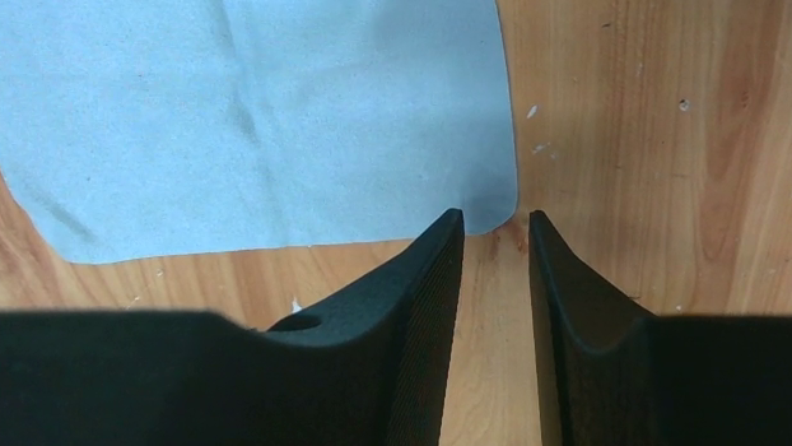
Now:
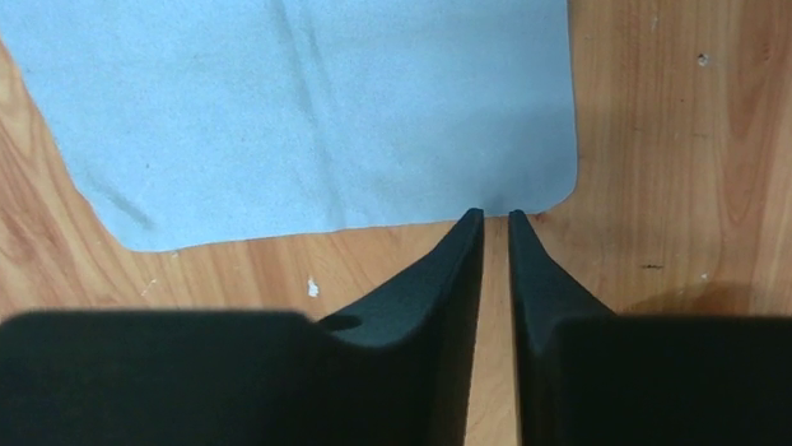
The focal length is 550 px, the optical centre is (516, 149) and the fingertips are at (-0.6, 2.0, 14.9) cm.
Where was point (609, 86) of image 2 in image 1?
[593, 126]
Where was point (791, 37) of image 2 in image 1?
[768, 87]
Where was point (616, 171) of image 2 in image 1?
[598, 206]
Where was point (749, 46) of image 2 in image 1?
[728, 94]
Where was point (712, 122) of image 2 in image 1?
[691, 164]
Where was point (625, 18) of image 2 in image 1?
[611, 63]
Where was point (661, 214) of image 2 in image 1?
[639, 248]
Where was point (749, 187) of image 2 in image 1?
[724, 226]
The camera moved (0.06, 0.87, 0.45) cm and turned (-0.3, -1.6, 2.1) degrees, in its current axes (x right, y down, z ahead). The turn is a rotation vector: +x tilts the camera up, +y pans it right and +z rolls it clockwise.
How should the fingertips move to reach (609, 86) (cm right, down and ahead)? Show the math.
Same point in image 1: (593, 126)
Lens distortion: small
With the camera's turn undone = (593, 126) rotated by (0.3, 1.6, -2.1) degrees = (608, 120)
Shift in y = 120 - 86 = 34 px
Pixels from centre = 120 - 149 = -29 px
Depth = (focal length · move down - pixels from centre · move ahead) / shift = (550 · 0.87 - (-29) · 0.45) / 34 = (478.5 - (-13.05)) / 34 = 491.55 / 34 = 14.5 cm
Right of the camera = (x - centre x) · depth / focal length = (609 - 516) · 14.5 / 550 = 2.5 cm
Down from the camera = (y - centre y) · depth / focal length = (86 - 149) · 14.5 / 550 = -1.7 cm
From the fingertips = (right, down, depth) - fingertips = (2.5, -1.7, 14.5) - (-0.6, 2.0, 14.9) = (3.1, -3.7, -0.4) cm
Between the fingers? no
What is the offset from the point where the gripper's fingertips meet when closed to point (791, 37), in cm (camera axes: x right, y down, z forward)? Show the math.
Same point in image 1: (768, 87)
Lens distortion: small
With the camera's turn undone = (768, 87) rotated by (0.3, 1.6, -2.1) degrees = (784, 74)
Shift in y = 74 - 37 = 37 px
Pixels from centre = 74 - 149 = -75 px
Depth = (focal length · move down - pixels from centre · move ahead) / shift = (550 · 0.87 - (-75) · 0.45) / 37 = (478.5 - (-33.75)) / 37 = 512.25 / 37 = 13.8 cm
Right of the camera = (x - centre x) · depth / focal length = (791 - 516) · 13.8 / 550 = 6.9 cm
Down from the camera = (y - centre y) · depth / focal length = (37 - 149) · 13.8 / 550 = -2.8 cm
From the fingertips = (right, down, depth) - fingertips = (6.9, -2.8, 13.8) - (-0.6, 2.0, 14.9) = (7.5, -4.8, -1.1) cm
Between the fingers? no
